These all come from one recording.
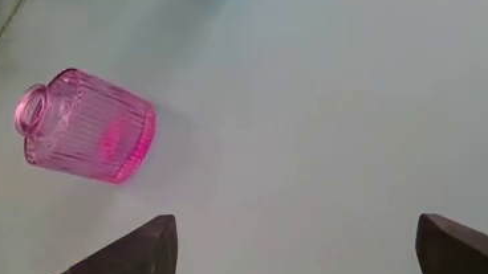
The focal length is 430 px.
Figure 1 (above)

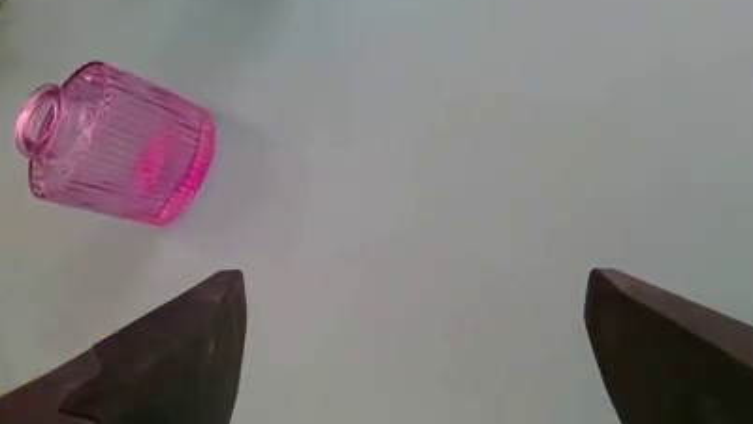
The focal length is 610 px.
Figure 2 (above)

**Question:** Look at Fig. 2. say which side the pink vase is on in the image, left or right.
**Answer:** left

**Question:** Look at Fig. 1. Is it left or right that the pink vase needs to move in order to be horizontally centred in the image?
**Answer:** right

